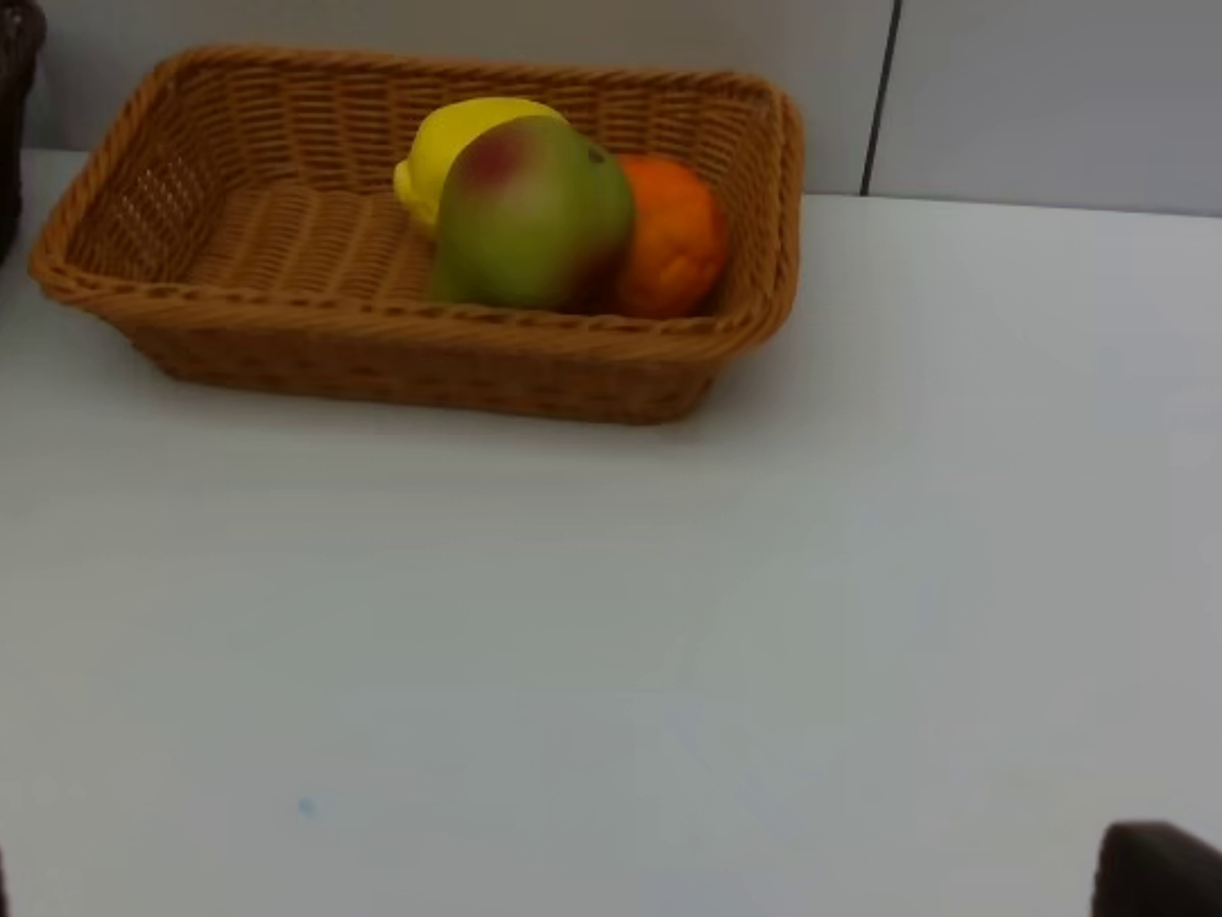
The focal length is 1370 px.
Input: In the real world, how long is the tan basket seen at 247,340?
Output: 0.302 m
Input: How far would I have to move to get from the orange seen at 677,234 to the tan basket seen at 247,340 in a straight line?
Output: 0.179 m
